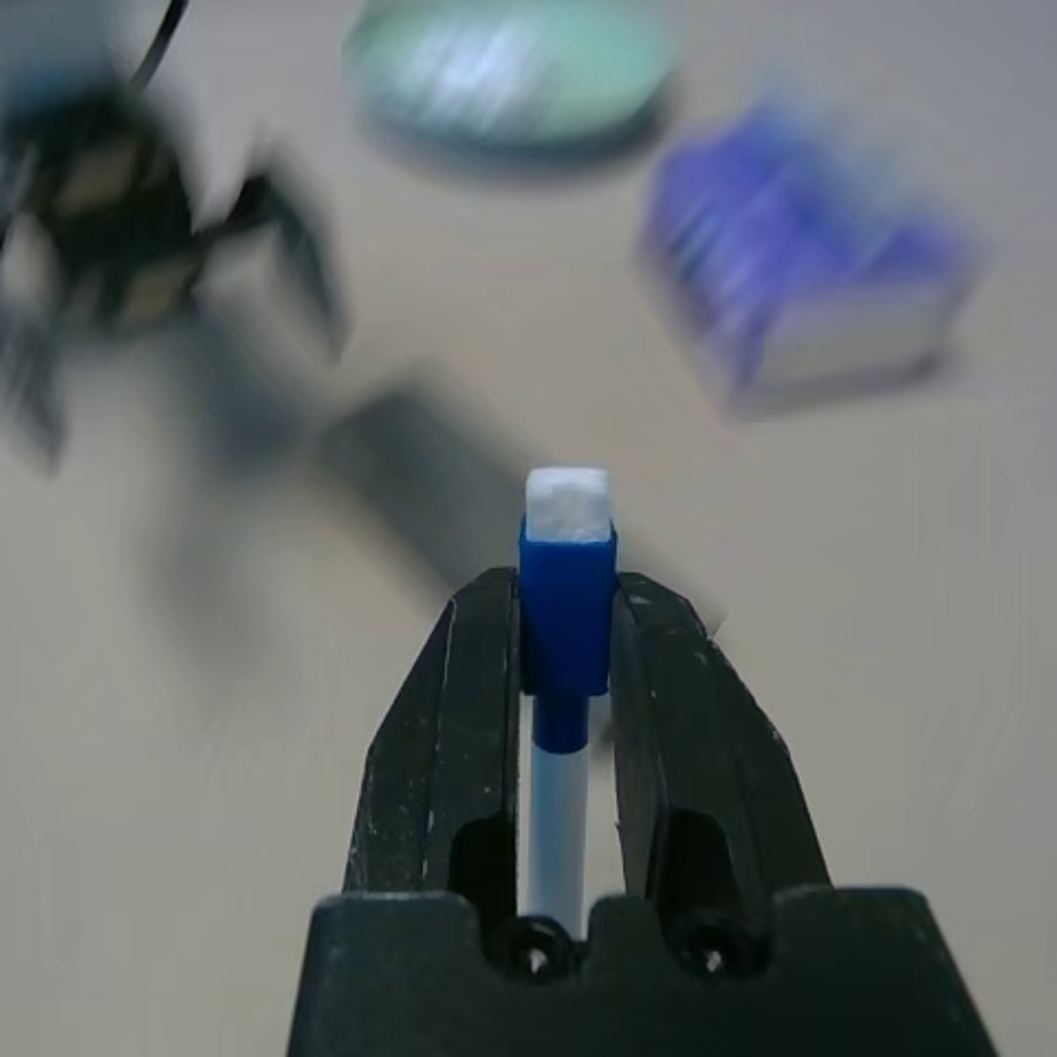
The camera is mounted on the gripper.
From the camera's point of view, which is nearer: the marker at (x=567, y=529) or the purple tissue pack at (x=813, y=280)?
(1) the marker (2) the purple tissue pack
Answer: 1
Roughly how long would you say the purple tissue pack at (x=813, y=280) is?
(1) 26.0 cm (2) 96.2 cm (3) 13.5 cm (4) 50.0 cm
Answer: 3
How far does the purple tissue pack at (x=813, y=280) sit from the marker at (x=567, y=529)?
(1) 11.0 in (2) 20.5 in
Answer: 1
